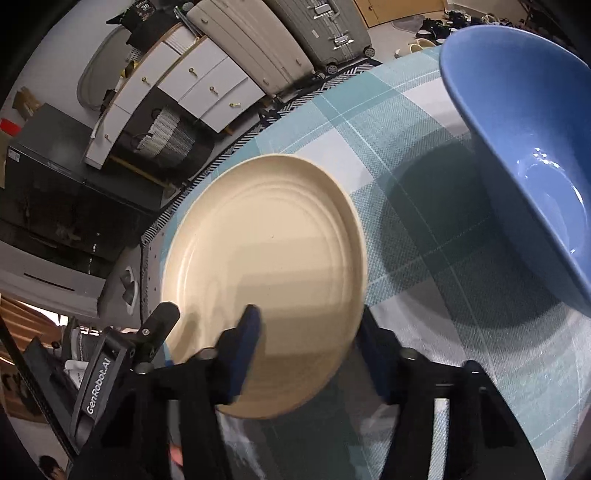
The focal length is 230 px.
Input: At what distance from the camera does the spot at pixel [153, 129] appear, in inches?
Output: Its depth is about 33.6 in.
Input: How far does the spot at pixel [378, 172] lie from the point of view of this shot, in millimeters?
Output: Estimated at 155 mm.
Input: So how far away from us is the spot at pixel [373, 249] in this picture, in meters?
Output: Estimated at 0.143 m.
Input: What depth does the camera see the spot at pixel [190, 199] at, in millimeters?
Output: About 277 mm.
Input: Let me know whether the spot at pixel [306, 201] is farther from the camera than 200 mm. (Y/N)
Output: N
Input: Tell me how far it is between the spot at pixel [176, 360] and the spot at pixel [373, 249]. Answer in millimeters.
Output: It comes to 180 mm.
